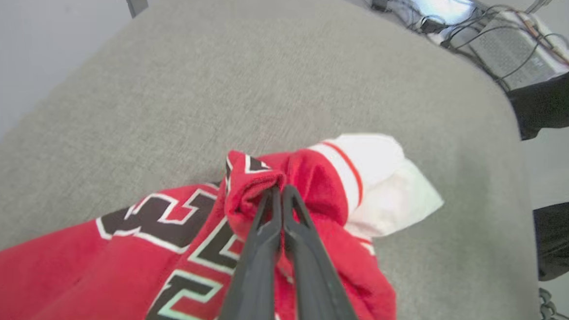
- the camera and the spot at (480, 252) less than 46 cm apart? True or false?
= True.
- Range to the spot at (69, 203) (centimeters)? Just the number.
= 16.4
- How far from the camera would you say the spot at (231, 128) is (centimeters)? Just the number.
= 21.3
- How far into the scene is the spot at (104, 11), counting from the camera (centimeters)? Just the number.
= 29.0
